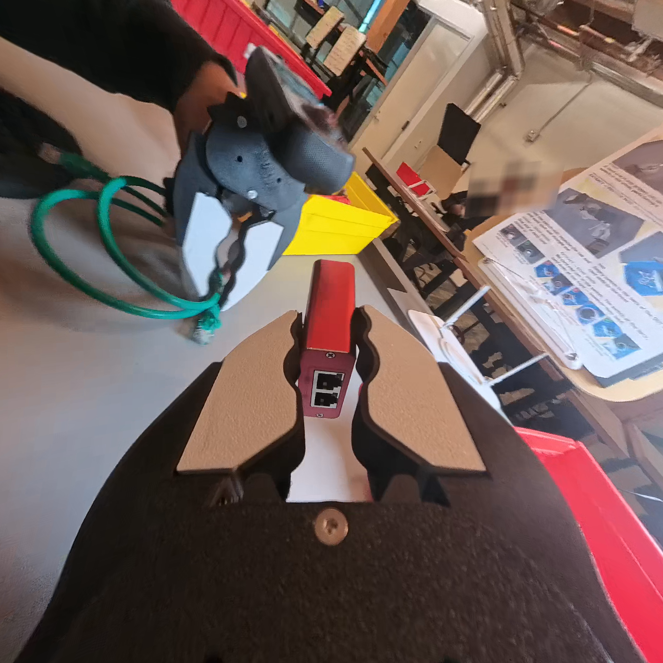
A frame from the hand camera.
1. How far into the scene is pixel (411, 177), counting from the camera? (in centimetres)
Around 235.8 centimetres.
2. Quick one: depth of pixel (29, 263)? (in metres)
Around 0.183 metres.
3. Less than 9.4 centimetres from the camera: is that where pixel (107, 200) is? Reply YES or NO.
NO.
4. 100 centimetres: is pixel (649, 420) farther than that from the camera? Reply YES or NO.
YES.
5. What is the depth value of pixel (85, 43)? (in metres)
Around 0.199 metres.
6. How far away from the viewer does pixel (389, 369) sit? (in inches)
Around 3.6 inches.
